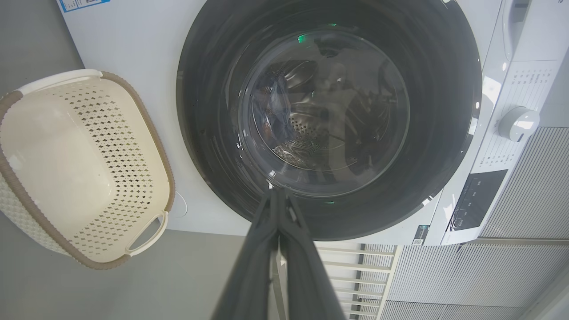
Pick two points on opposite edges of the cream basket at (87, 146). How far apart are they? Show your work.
Real size ~ 28.4 cm
Endpoints: (87, 69), (87, 266)
Apparent size = 266 - 69 = 197 px
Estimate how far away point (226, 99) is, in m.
0.360
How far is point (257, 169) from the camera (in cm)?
42.5
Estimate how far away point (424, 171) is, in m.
0.346
